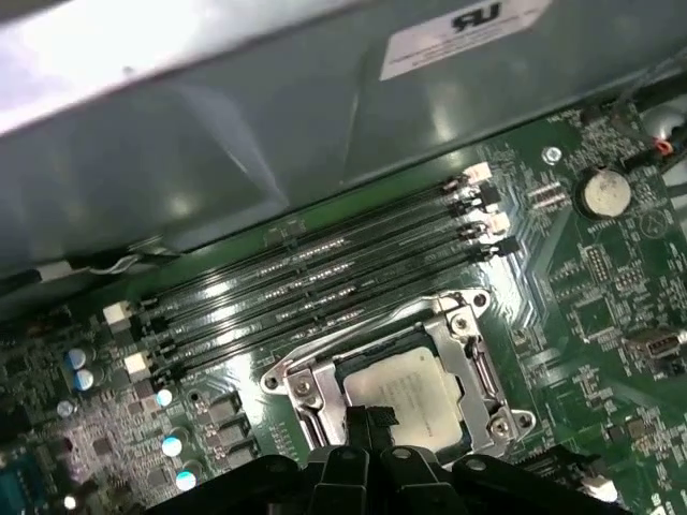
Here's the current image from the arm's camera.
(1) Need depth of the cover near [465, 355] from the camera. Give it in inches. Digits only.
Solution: 6.9
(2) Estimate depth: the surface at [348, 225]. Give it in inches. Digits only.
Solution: 7.0
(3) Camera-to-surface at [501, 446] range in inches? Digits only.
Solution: 7.0
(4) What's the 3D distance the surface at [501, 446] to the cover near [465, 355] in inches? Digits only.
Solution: 1.7
